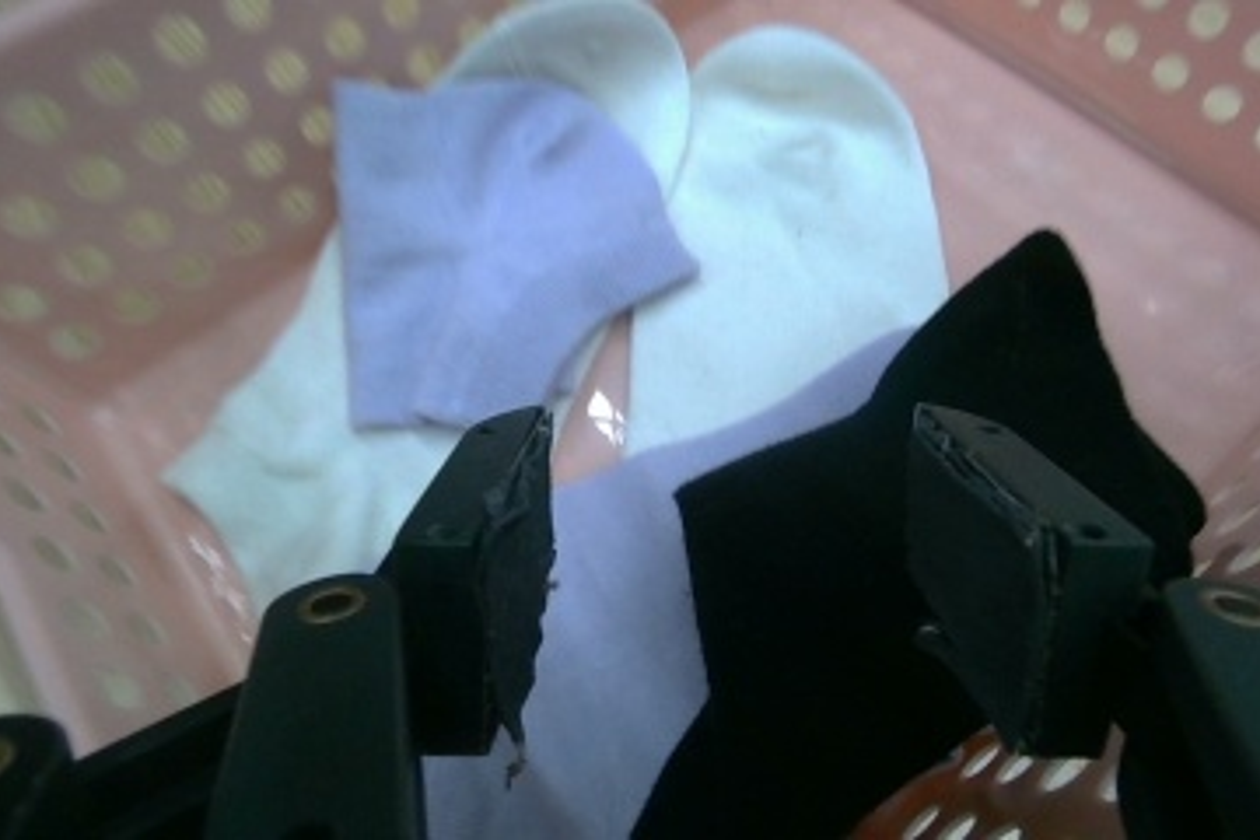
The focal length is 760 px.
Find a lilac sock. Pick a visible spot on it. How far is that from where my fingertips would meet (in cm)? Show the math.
Where the fingertips would meet: at (723, 463), depth ≈ 11.2 cm
Lilac sock: at (509, 236), depth ≈ 18.7 cm
Forward = object depth - fingertip depth = 18.7 - 11.2 = 7.5 cm
Right of the fingertips ≈ -4.7 cm
Down from the fingertips ≈ -5.2 cm
Distance = sqrt(forward^2 + right^2 + down^2) = sqrt(7.5^2 + (-4.7)^2 + (-5.2)^2) = 10.3 cm
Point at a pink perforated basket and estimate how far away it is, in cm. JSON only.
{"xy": [1174, 127], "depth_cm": 20.1}
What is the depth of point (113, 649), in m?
0.135
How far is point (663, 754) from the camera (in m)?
0.150
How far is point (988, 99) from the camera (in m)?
0.221
